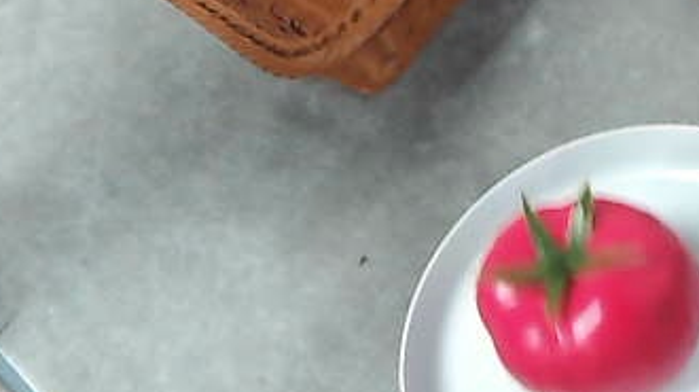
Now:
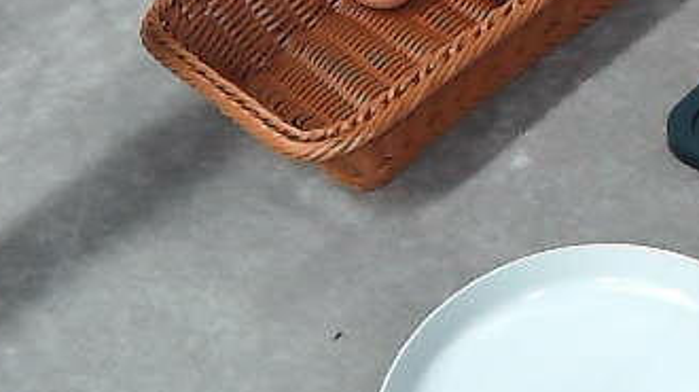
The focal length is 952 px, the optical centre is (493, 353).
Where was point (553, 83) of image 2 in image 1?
out of view
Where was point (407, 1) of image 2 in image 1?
out of view
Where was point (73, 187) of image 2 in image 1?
[87, 126]
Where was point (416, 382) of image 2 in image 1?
[444, 306]
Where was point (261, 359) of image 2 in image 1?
[290, 294]
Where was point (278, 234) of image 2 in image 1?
[292, 153]
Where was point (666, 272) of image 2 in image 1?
out of view
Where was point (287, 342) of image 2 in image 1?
[313, 273]
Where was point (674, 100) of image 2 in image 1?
out of view
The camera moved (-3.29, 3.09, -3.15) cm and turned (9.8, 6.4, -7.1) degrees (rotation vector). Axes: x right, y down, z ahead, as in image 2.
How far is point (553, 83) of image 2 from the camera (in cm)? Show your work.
Match in image 1: out of view, so can't triangulate
Depth by eye ≈ 53.8 cm
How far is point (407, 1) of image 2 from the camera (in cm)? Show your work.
Match in image 1: out of view, so can't triangulate
Depth by eye ≈ 59.3 cm
